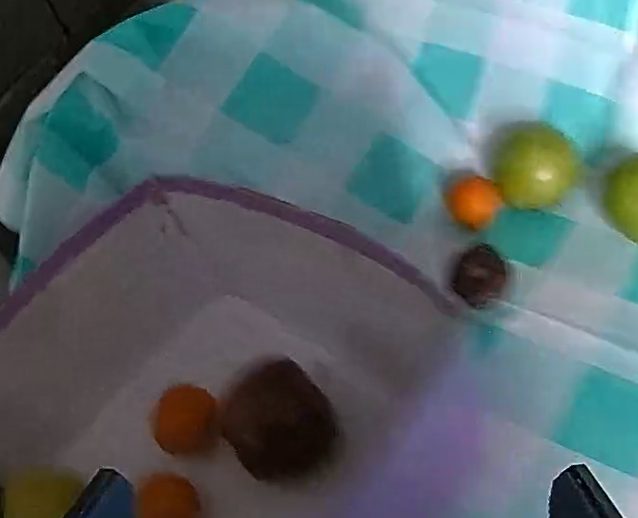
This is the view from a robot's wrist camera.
The direct distance between the surface at column 27, row 455 and the surface at column 364, row 102 works out to 14.4 inches.
The depth at the surface at column 364, row 102 is 17.3 inches.
Between the surface at column 388, row 150 and the surface at column 280, row 242, the greater distance from the camera belongs to the surface at column 388, row 150.
In camera coordinates, the surface at column 107, row 53 has a depth of 14.3 inches.
The distance from the camera to the surface at column 477, row 196 is 15.8 inches.
A string stretched from the surface at column 107, row 53 to the surface at column 477, row 196 would measure 10.9 inches.
Seen from the camera, the surface at column 27, row 455 lies at a depth of 14.4 inches.
